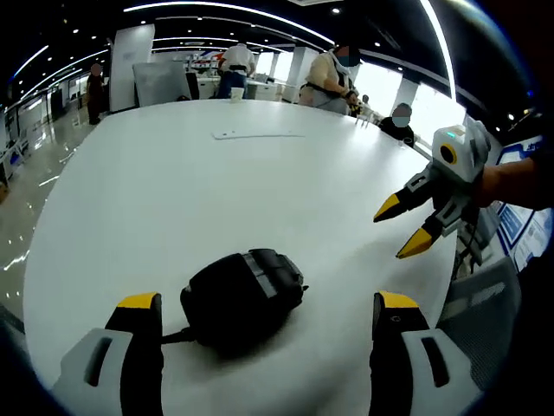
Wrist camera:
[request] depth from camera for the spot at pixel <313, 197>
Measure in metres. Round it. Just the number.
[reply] 0.32
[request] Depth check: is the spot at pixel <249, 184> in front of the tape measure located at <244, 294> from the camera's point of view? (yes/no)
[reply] no
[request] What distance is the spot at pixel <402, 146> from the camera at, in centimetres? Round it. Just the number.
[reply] 122
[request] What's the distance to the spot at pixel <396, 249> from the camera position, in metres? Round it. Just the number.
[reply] 0.27
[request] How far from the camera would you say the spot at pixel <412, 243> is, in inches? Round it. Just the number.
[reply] 7
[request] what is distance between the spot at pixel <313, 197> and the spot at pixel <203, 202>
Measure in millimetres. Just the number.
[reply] 188
